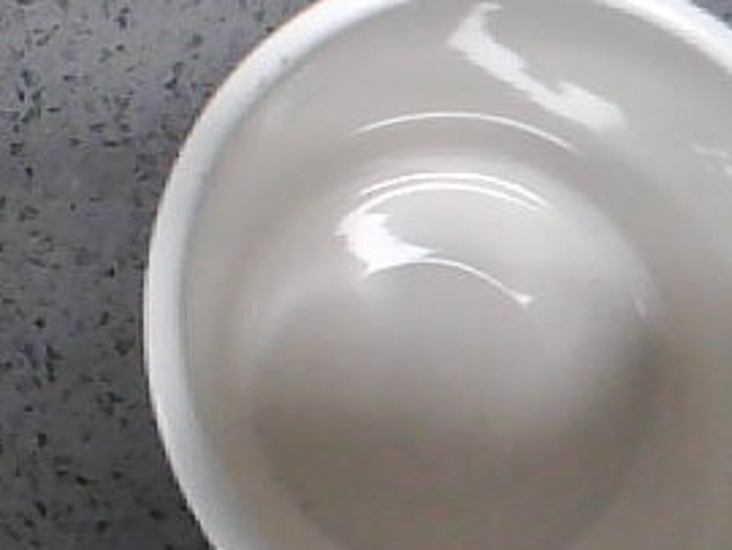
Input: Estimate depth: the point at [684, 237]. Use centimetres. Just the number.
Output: 21.3
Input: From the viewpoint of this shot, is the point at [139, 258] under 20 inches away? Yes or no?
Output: Yes
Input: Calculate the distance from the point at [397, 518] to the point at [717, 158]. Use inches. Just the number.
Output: 3.6
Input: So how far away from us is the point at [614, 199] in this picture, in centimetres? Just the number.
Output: 22.6
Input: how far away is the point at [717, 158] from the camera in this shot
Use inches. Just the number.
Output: 7.5
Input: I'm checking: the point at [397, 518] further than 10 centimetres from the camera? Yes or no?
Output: Yes
